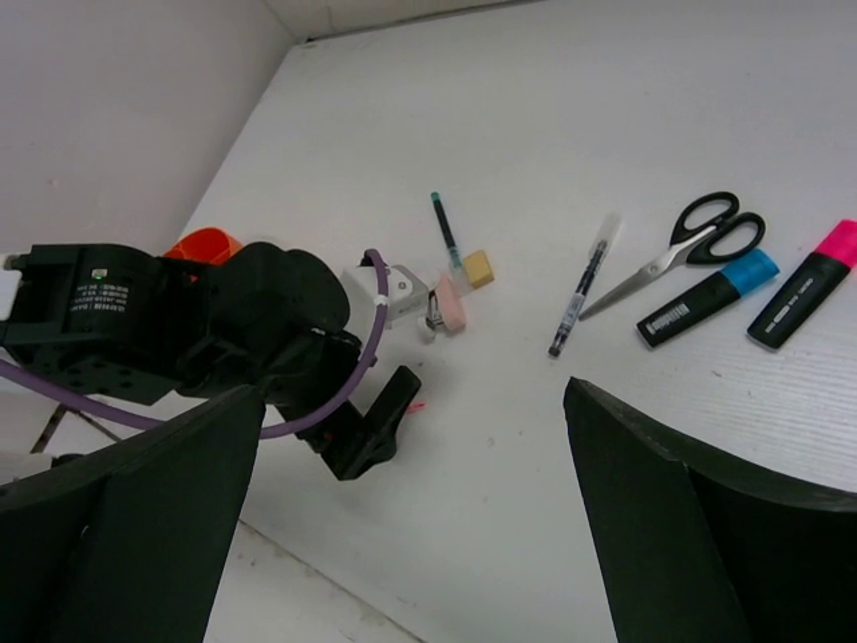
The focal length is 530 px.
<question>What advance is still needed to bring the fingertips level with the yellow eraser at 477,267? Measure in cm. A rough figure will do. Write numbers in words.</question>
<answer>Twenty-nine centimetres.</answer>
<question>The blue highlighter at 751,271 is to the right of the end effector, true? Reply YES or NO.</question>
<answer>YES.</answer>
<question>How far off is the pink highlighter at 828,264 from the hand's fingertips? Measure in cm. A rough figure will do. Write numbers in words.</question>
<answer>Thirty-six centimetres.</answer>
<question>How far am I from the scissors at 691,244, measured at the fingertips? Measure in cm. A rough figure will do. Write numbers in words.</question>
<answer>Thirty-six centimetres.</answer>
